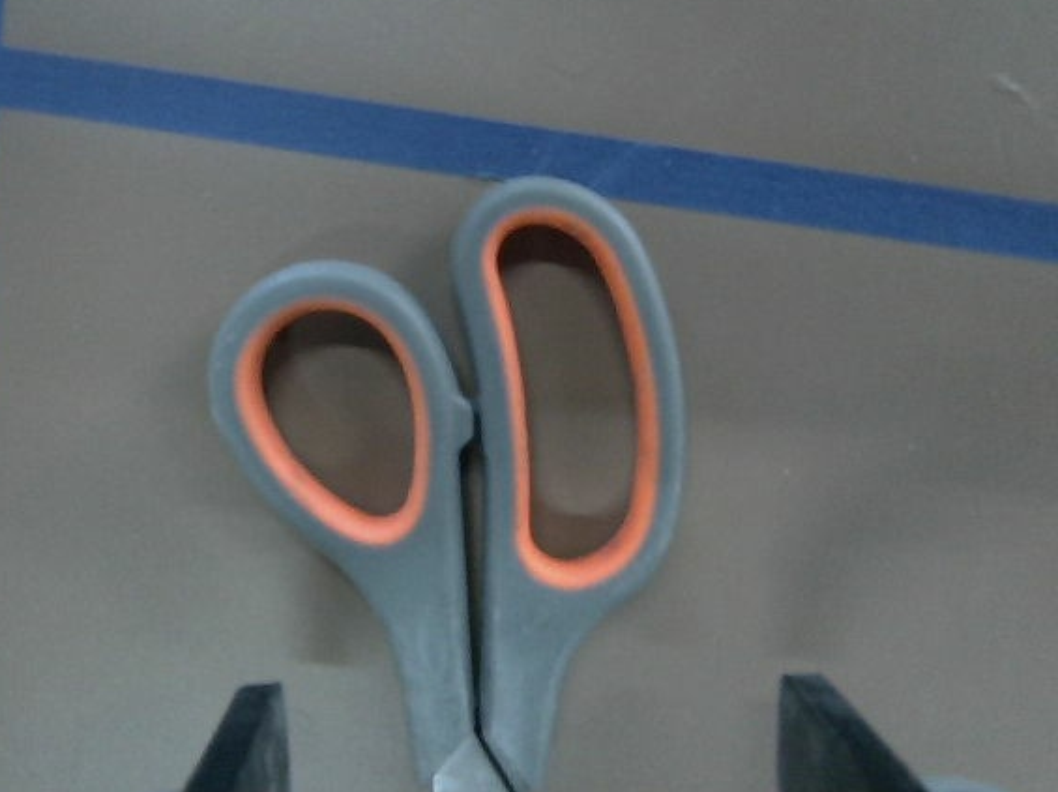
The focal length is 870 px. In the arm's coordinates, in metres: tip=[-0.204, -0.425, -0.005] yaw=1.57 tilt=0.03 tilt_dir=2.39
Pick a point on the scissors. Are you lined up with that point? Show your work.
Scissors: at (482, 729)
Where the gripper would land: (527, 706)
Offset right in the picture: about -0.009 m
Offset up in the picture: about -0.002 m
Picture right, in the arm's axes = (cos(yaw), sin(yaw)) = (cos(1.57), sin(1.57)) = (0.001, 1.000)
Picture up, in the arm's axes = (-sin(yaw), cos(yaw)) = (-1.000, 0.001)
Move = offset right * picture right + offset up * picture up = -0.009 * (0.001, 1.000) + (-0.002) * (-1.000, 0.001) = (0.002, -0.009) m
Goal = tip + move = (-0.204, -0.425) + (0.002, -0.009) = (-0.202, -0.434) m
Distance to move = sqrt(0.002^2 + (-0.009)^2) = 0.009 m
Lined up (within 0.02 m)? 0.009 < 0.02, so yes
